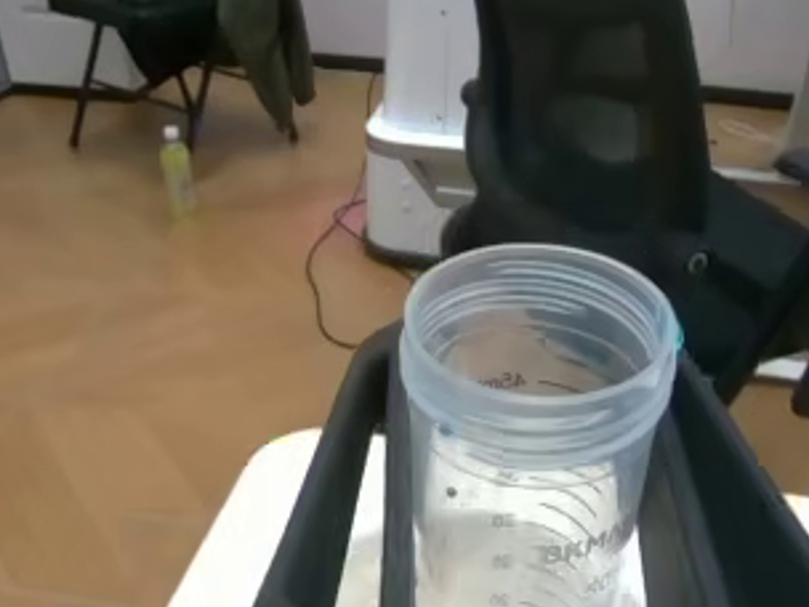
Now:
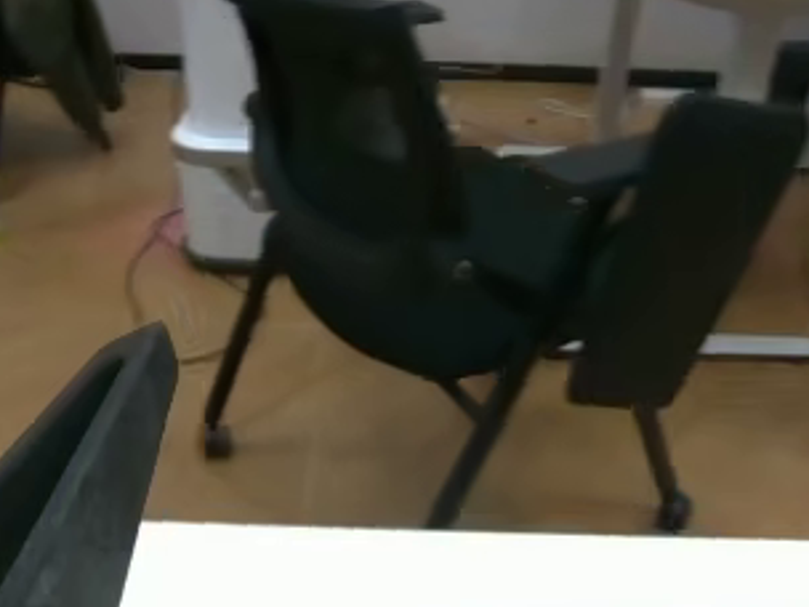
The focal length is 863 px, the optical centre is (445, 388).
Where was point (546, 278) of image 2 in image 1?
[779, 280]
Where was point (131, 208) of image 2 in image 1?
[314, 198]
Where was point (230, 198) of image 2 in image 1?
[415, 191]
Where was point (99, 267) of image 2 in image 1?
[282, 250]
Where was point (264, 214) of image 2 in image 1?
[447, 209]
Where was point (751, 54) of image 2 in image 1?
out of view
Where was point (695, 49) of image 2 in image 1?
out of view
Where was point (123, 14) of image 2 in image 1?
[317, 16]
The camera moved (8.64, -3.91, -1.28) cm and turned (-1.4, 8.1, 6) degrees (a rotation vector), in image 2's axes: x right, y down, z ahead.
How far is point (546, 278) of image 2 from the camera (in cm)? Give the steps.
Match in image 1: (779, 280)
Lens distortion: small
Without the rotation = (779, 280) rotated by (1.4, -8.1, -6) degrees = (633, 237)
Disparity in x = 633 - 546 = 87 px
Pixels from centre = 633 - 445 = 188 px
Depth = (focal length × move right - pixels from centre × move ahead) / disparity = (863 × 8.64 - 188 × (-1.28)) / 87 = (7456.32 - (-240.64)) / 87 = 7696.96 / 87 = 88.5 cm
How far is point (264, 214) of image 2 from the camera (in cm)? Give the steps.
Match in image 1: (447, 209)
Lens distortion: small
Without the rotation = (447, 209) rotated by (1.4, -8.1, -6) degrees = (304, 192)
Disparity in x = 304 - 264 = 40 px
Pixels from centre = 304 - 445 = -141 px
Depth = (focal length × move right - pixels from centre × move ahead) / disparity = (863 × 8.64 - (-141) × (-1.28)) / 40 = (7456.32 - 180.48) / 40 = 7275.84 / 40 = 181.9 cm
